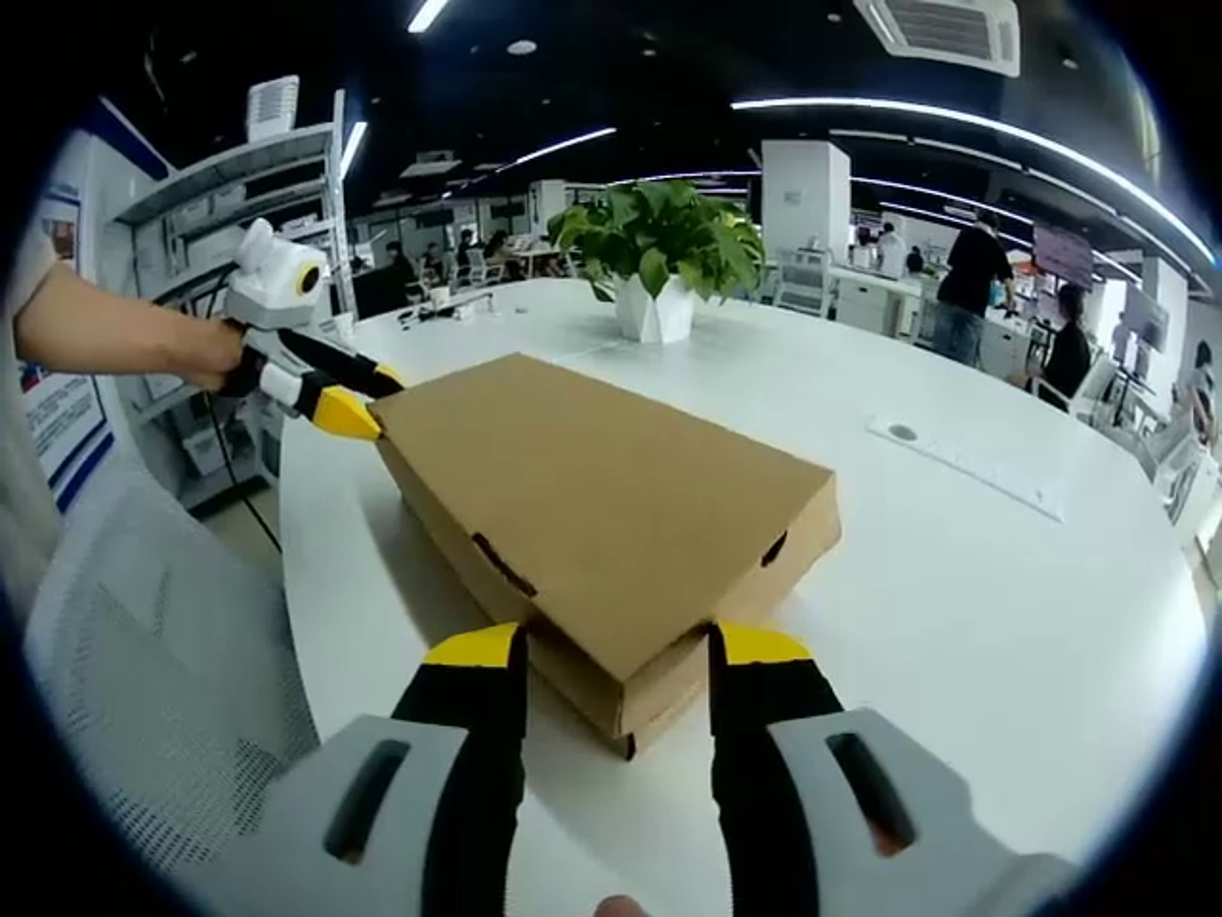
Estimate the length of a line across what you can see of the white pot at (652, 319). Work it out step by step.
Actual span ≈ 13.5 cm
Opposite edges: (617, 309), (692, 309)
Span in the image = 692 − 617 = 75 px
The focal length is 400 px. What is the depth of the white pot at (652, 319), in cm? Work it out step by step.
Distance from the camera = focal length × actual span ÷ span in the image = 400 × 13.5 ÷ 75 = 72.0 cm
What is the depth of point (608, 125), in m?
3.952
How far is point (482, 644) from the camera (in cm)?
9.1
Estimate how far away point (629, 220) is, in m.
0.515
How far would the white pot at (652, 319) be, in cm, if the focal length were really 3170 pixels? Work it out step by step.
Distance from the camera = focal length × actual span ÷ span in the image = 3170 × 13.5 ÷ 75 = 570.6 cm
